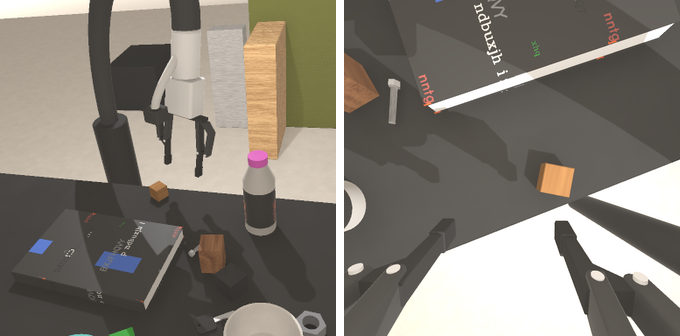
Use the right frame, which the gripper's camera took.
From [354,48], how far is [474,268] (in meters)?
0.997

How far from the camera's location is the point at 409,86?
0.574ft

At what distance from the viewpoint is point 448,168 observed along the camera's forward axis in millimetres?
174

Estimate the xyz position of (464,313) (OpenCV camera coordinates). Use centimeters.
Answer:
(-25.0, 76.1, 93.0)

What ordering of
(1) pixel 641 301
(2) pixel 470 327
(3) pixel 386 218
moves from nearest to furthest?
1. (1) pixel 641 301
2. (3) pixel 386 218
3. (2) pixel 470 327

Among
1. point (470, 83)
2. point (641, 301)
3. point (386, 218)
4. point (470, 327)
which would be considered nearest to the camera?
point (641, 301)

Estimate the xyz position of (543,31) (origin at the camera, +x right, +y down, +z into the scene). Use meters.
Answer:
(0.028, -0.118, 0.154)

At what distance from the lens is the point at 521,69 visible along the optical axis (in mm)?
153

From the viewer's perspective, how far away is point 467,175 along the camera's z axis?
174 millimetres

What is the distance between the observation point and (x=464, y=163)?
174 mm

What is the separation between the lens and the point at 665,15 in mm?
155

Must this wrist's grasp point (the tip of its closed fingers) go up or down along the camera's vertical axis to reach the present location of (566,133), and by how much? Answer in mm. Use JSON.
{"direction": "up", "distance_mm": 73}

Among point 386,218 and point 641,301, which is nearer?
point 641,301

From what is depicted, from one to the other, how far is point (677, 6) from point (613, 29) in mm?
91

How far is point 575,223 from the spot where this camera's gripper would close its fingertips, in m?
0.927

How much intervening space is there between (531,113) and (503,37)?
0.069 m

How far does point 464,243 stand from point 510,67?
0.167 meters

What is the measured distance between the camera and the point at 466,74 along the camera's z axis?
15.3cm

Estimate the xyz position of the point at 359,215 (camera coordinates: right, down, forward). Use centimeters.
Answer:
(-14.4, 4.4, 16.8)

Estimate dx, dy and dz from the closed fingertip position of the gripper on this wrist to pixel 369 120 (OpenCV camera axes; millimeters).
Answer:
(-135, -85, 60)

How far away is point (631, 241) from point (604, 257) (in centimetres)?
59.8

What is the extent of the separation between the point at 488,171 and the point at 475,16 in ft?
0.447

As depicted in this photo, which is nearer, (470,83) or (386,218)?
(470,83)

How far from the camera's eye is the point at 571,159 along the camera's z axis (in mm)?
175

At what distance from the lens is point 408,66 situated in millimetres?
175

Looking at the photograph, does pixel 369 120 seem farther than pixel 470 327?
No

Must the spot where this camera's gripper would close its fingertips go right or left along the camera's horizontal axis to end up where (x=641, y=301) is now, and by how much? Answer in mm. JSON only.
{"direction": "right", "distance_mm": 48}
